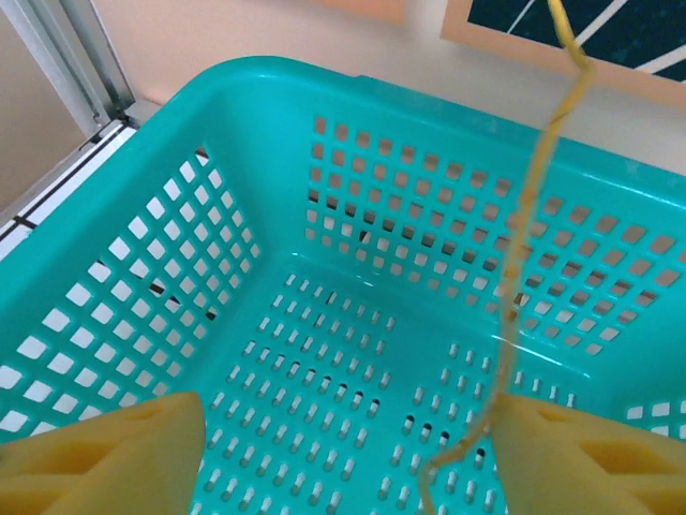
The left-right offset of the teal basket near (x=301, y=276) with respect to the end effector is 2.5 cm left.
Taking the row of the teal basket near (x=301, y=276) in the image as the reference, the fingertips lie below it.
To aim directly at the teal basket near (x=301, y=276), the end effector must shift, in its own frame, down.
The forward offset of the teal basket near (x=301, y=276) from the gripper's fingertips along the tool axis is 14.8 cm.
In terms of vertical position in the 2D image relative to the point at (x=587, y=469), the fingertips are further up.
